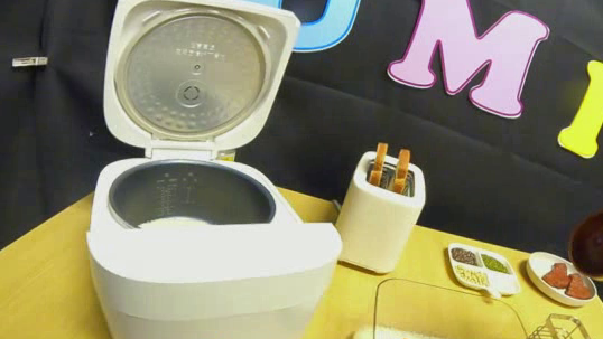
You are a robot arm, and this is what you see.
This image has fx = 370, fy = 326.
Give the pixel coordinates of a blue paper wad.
This image doesn't seem to have a blue paper wad in it.
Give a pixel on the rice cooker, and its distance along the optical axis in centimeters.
(210,269), 25.0 cm
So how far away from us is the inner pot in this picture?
about 51.6 cm
